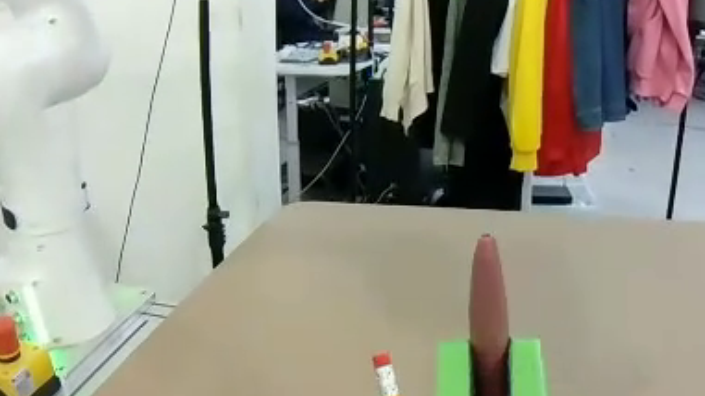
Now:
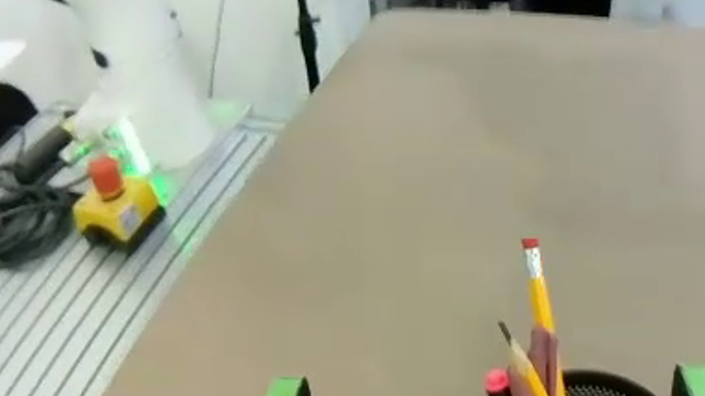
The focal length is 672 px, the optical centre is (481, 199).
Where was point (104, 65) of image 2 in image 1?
[13, 226]
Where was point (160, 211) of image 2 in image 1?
[55, 382]
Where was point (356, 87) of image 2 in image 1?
[259, 268]
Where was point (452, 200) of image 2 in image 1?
[352, 374]
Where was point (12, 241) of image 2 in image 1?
out of view
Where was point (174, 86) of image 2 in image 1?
[80, 256]
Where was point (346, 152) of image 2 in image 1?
[246, 326]
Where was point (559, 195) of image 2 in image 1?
hidden
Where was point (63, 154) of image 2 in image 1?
out of view
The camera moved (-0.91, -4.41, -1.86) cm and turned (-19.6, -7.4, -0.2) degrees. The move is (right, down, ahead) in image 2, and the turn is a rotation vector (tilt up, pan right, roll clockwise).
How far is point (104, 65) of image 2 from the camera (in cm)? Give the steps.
Same point in image 1: (13, 226)
Lens distortion: too large to triangulate
Depth ≈ 72.1 cm
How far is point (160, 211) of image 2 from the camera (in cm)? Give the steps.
Same point in image 1: (55, 382)
Lens distortion: too large to triangulate
Depth ≈ 73.9 cm
